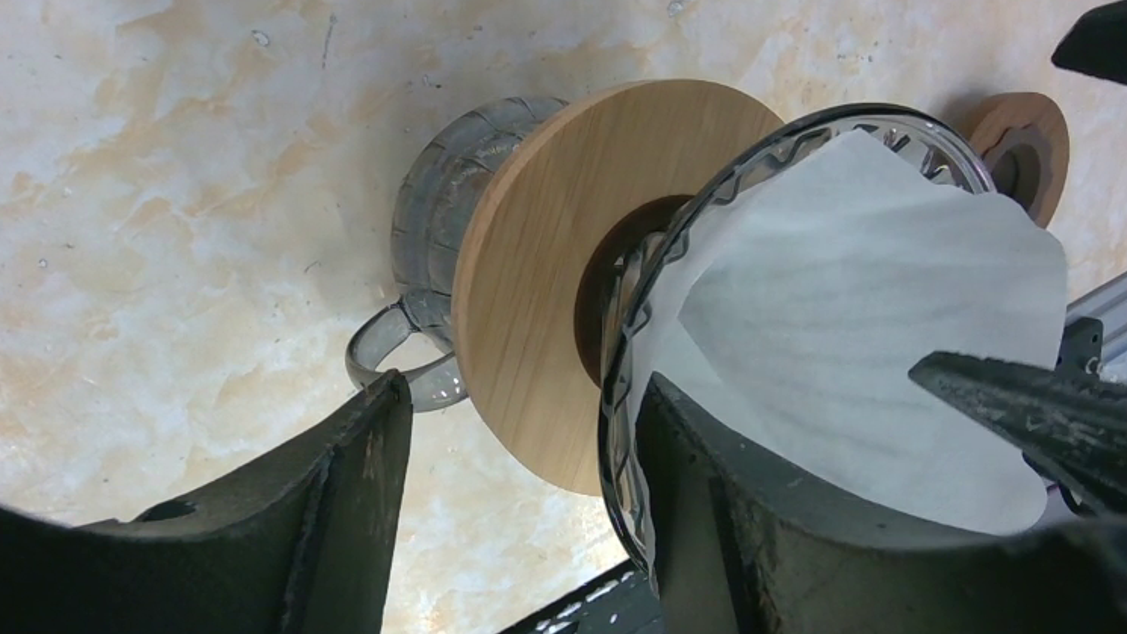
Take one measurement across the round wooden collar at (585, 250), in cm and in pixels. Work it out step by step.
Physical size ~ 10.1 cm
Endpoints: (496, 433), (670, 80)
Size in pixels = sqrt((670 - 496)**2 + (433 - 80)**2) = 394 px
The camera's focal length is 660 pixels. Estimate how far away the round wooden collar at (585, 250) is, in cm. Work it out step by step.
Distance = focal length * physical size / size in pixels = 660 * 10.1 / 394 = 16.9 cm
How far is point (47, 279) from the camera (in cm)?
21.3
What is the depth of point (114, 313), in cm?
22.3
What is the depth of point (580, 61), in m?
0.266
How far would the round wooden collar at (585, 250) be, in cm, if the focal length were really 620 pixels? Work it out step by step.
Distance = focal length * physical size / size in pixels = 620 * 10.1 / 394 = 15.9 cm
